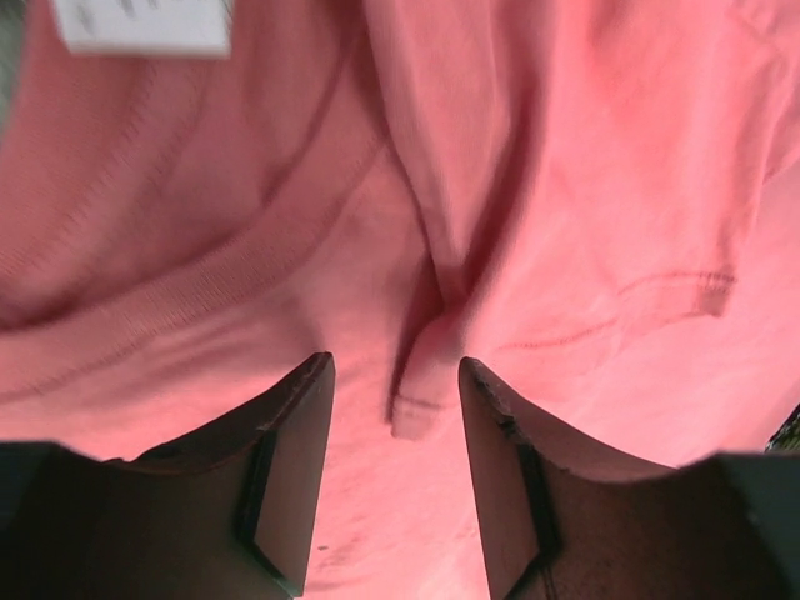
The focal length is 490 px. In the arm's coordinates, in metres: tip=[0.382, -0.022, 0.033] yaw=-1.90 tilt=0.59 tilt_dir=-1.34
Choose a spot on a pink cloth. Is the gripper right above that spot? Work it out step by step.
Pink cloth: at (404, 188)
Going straight down, the gripper lands at: (371, 339)
Gap right in the image ≈ 0.011 m
Gap up in the image ≈ 0.049 m
Image right, in the arm's axes = (cos(yaw), sin(yaw)) = (cos(-1.90), sin(-1.90)) = (-0.323, -0.946)
Image up, in the arm's axes = (-sin(yaw), cos(yaw)) = (0.946, -0.323)
Move = gap right * image right + gap up * image up = 0.011 * (-0.323, -0.946) + 0.049 * (0.946, -0.323) = (0.043, -0.026) m
New position = tip + move = (0.382, -0.022) + (0.043, -0.026) = (0.425, -0.048) m
Length of the move = sqrt(0.043^2 + (-0.026)^2) = 0.050 m
Lined up (within 0.02 m)? 0.050 >= 0.02, so no
